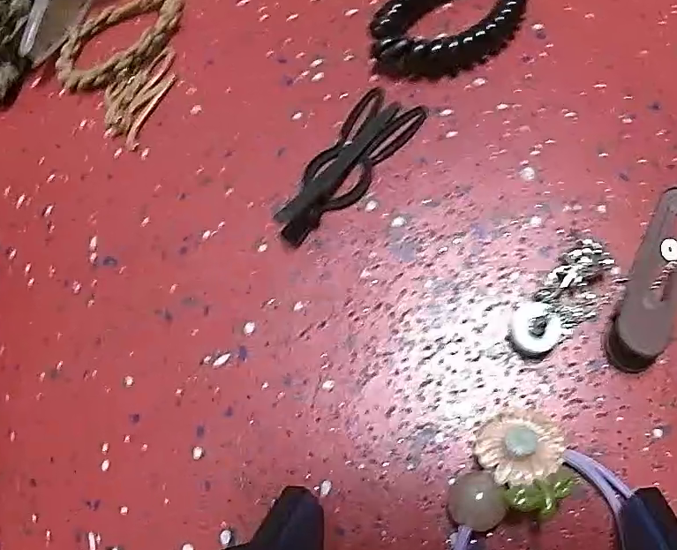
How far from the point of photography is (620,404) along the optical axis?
11.7 cm

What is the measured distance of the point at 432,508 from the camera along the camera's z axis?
11.7cm

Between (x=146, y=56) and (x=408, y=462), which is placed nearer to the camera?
(x=408, y=462)

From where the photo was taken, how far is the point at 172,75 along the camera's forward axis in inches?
7.39

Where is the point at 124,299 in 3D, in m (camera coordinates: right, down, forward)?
(-0.065, 0.005, 0.156)

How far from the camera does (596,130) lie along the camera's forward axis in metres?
0.147

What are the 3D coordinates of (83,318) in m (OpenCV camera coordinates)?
(-0.080, 0.010, 0.157)

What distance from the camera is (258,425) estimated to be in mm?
133

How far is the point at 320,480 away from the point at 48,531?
9.0 centimetres

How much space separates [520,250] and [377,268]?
3.7 centimetres

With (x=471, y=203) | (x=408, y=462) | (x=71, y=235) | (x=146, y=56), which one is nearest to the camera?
(x=408, y=462)

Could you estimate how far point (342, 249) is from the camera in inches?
5.77

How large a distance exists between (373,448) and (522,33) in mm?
141

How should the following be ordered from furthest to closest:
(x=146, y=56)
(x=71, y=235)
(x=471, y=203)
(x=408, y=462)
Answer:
(x=146, y=56) → (x=71, y=235) → (x=471, y=203) → (x=408, y=462)

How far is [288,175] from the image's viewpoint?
0.160 metres

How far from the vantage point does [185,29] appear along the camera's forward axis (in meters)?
0.200

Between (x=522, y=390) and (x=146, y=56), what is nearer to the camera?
(x=522, y=390)

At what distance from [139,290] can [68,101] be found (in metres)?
0.103

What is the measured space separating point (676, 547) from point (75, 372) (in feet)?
0.527

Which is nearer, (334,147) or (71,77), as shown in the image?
(334,147)

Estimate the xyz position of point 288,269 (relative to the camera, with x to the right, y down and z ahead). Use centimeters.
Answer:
(-1.4, -0.2, 14.8)

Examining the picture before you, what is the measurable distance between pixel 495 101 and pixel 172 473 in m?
0.140

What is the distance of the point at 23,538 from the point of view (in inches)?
5.36
